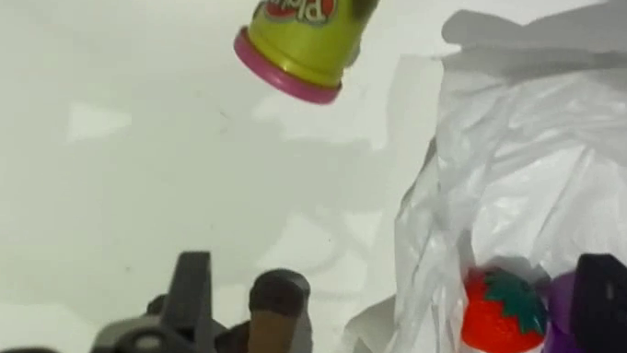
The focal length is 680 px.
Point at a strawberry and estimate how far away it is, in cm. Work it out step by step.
Position in the image: (504, 324)
Edges: (465, 310), (545, 315)
Size in the image = sqrt((545 - 465)**2 + (315 - 310)**2) = 80 px
Physical size ~ 4.1 cm
Distance from the camera = focal length * physical size / size in the image = 680 * 4.1 / 80 = 34.8 cm
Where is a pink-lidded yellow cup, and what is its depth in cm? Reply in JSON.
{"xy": [295, 46], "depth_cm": 26.8}
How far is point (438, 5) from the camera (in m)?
0.296
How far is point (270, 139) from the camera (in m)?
0.347
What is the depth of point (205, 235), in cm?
39.0
